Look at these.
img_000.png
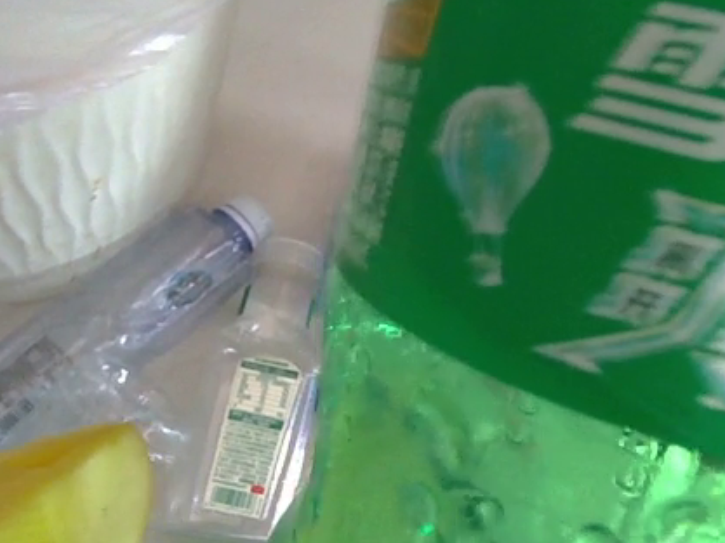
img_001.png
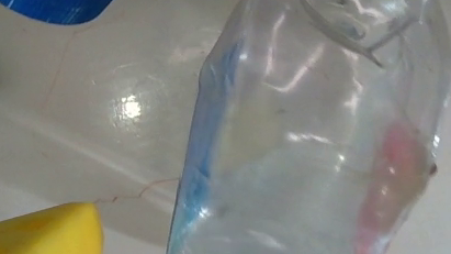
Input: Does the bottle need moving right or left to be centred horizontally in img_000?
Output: right
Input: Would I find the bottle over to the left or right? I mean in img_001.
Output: right
